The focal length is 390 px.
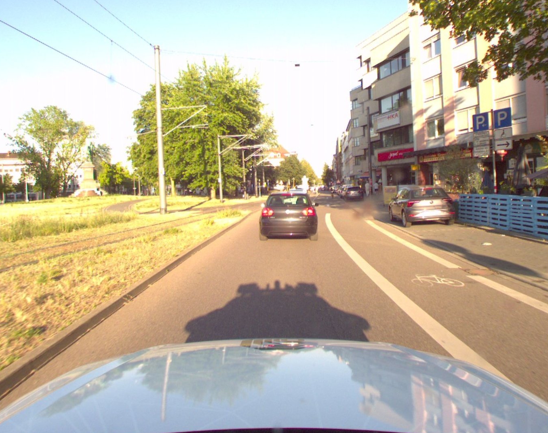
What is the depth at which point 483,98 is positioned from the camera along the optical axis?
24389mm

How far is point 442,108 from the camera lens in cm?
2808

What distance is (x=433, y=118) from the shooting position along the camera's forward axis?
29259mm

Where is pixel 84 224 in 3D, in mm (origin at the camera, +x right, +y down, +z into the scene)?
(-8084, 307, 16602)

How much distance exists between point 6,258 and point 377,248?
897cm

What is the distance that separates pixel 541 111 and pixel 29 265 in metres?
24.2

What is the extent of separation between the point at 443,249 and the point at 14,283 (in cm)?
887

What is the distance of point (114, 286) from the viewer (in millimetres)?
5973

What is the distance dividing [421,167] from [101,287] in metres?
28.6

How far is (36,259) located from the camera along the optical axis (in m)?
8.97

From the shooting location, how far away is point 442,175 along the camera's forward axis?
1538 cm

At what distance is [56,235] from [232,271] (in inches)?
382

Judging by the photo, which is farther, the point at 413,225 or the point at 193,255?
the point at 413,225

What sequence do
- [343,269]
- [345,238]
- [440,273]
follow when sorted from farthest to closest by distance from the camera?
[345,238], [343,269], [440,273]

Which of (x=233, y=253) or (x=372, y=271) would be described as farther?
(x=233, y=253)

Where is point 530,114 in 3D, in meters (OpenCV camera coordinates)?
(14.11, -5.57, 21.54)

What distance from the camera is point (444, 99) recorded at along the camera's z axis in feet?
90.8

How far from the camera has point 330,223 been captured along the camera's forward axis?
16.3 m

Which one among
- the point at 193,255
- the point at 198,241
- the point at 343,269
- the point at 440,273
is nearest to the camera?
the point at 440,273

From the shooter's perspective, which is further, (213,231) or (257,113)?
(257,113)

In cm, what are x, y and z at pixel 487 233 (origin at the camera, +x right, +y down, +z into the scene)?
(605, 46, 1128)

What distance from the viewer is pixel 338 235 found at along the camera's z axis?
12500 millimetres

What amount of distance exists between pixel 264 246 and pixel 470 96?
71.2 feet
